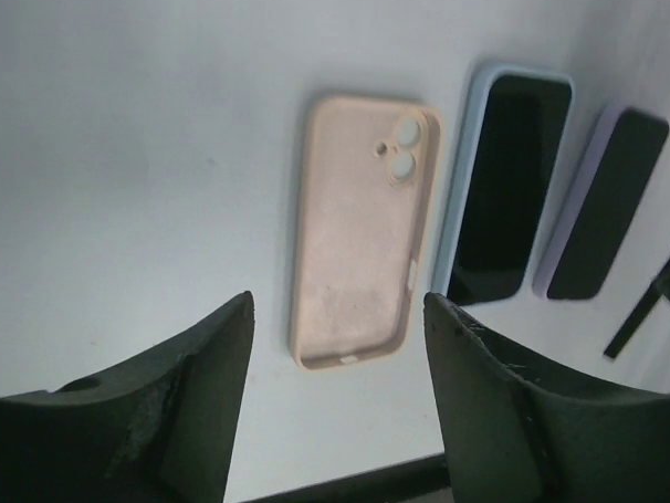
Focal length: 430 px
Work out how far the spot at 364,18 is from the camera's viewpoint. In inches, please. Format: JSON
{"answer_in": 7.9}
Estimate, in the real 3D scene, the distance from the spot at 364,18 to the spot at 598,366. In inches, please. Format: JSON
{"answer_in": 16.2}
In the actual world, the spot at 174,148 is how far from the spot at 171,178? In inches, please. Format: JSON
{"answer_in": 0.5}
Report the depth value at the spot at 598,366. In inches, please. Format: JSON
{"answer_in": 16.9}
